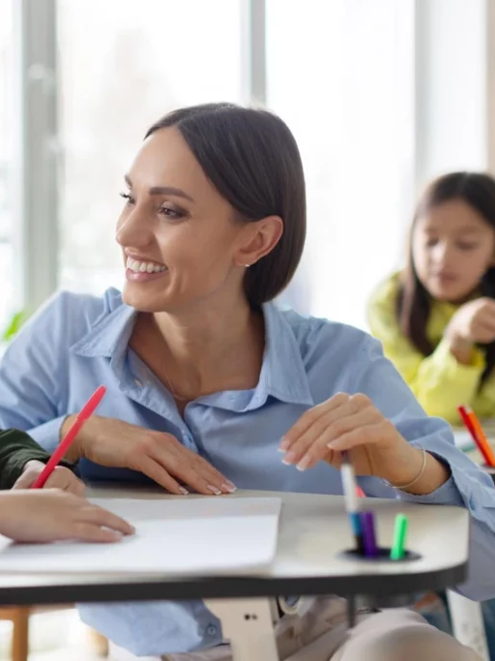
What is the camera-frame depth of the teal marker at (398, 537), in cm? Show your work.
Edge pixels: (403, 513), (396, 560)
Real size parallel to the image plane ~ 3.7 cm
Size in pixels = sqrt((403 - 396)**2 + (560 - 513)**2) = 48 px
Focal length ~ 2270 px
Distance from the camera = focal length * real size / size in pixels = 2270 * 3.7 / 48 = 175.0 cm
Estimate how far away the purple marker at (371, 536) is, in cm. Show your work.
Edge pixels: (367, 510), (372, 556)
Real size parallel to the image plane ~ 3.7 cm
Size in pixels = sqrt((372 - 367)**2 + (556 - 510)**2) = 46 px
Distance from the camera = focal length * real size / size in pixels = 2270 * 3.7 / 46 = 182.6 cm
